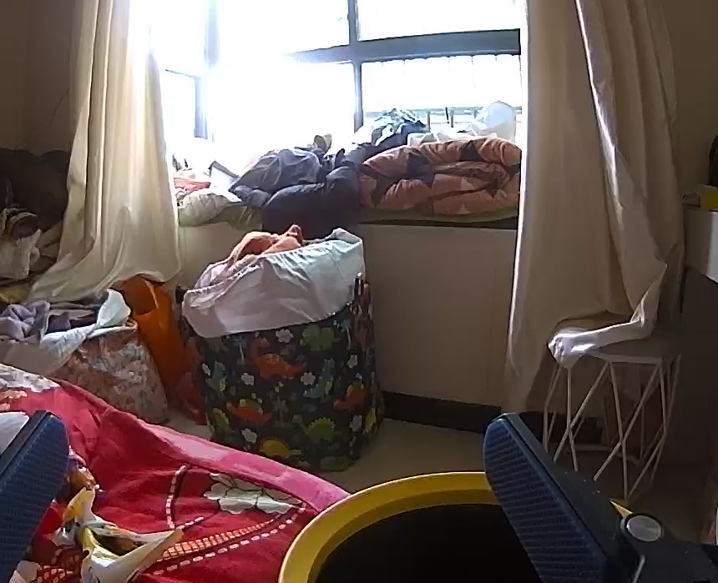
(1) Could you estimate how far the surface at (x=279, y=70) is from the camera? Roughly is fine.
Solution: 2.4 metres
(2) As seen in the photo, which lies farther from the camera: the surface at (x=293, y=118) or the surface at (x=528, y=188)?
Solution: the surface at (x=293, y=118)
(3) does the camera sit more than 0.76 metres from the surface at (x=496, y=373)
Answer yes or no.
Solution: yes
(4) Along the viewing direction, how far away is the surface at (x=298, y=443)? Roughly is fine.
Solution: 1.3 metres
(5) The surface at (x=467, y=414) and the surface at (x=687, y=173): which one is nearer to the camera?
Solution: the surface at (x=687, y=173)
